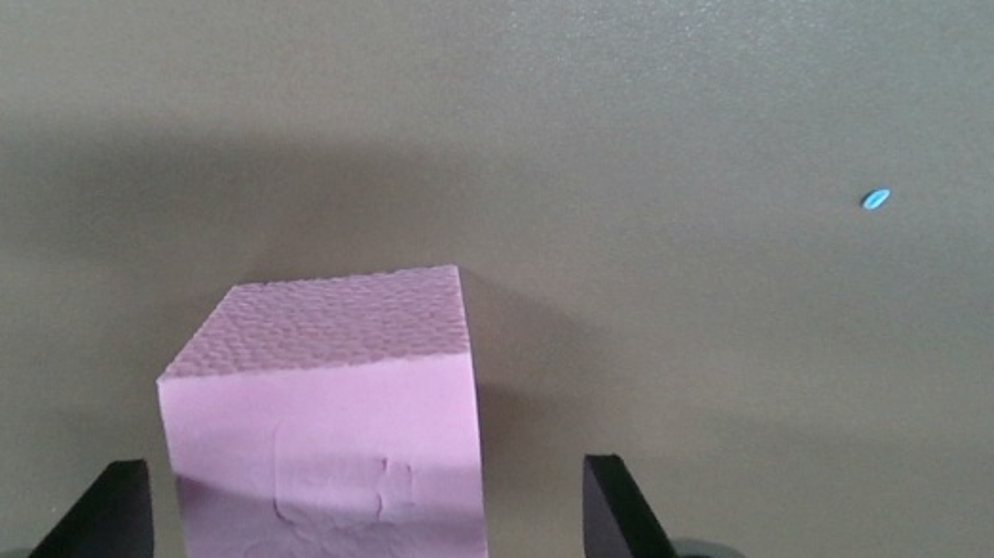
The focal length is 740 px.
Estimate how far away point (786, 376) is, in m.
0.195
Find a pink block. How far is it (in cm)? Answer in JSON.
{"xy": [321, 418], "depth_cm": 12.9}
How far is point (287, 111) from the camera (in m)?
0.184
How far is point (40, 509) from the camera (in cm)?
20.5
